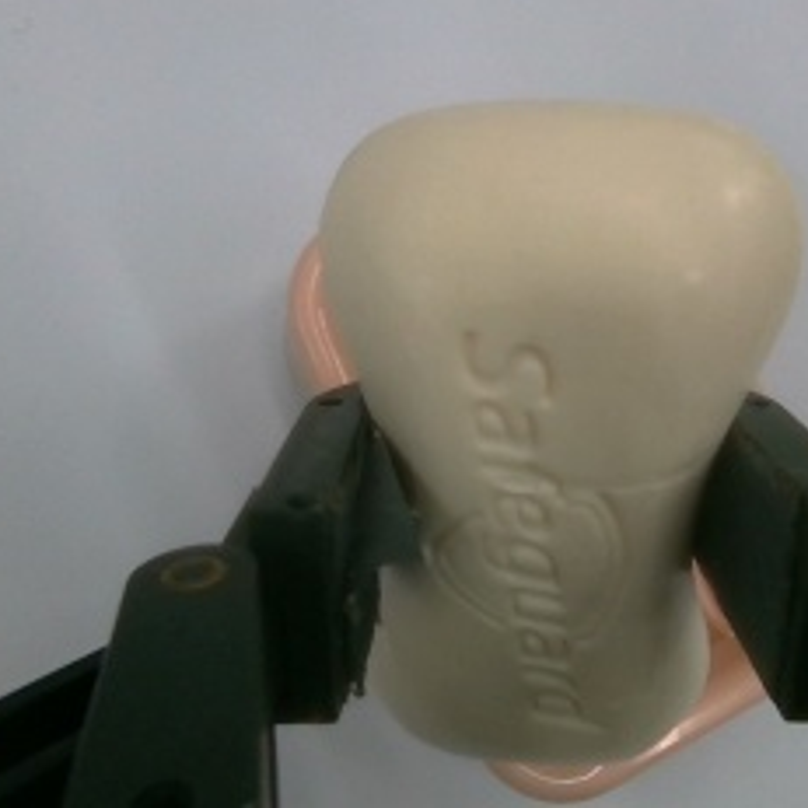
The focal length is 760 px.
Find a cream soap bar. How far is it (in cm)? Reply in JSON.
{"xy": [557, 239], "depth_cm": 7.1}
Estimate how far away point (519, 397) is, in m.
0.077
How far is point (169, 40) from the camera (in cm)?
18.5
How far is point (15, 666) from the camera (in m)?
0.160
